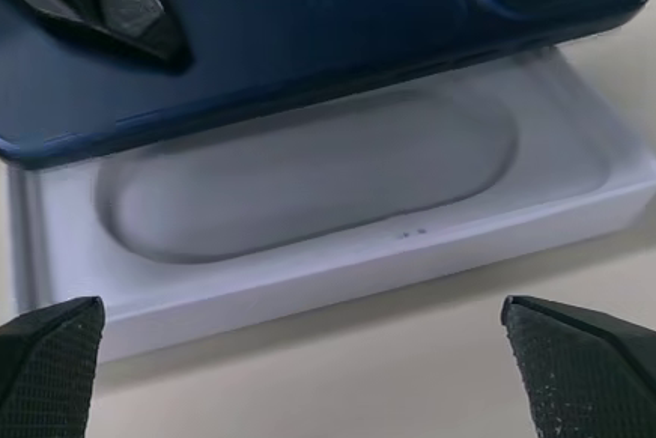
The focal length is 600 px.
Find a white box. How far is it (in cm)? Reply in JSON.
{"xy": [262, 220], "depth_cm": 18.6}
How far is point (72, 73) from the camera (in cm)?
13.0
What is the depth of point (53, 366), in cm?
7.7
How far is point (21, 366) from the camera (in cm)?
6.9
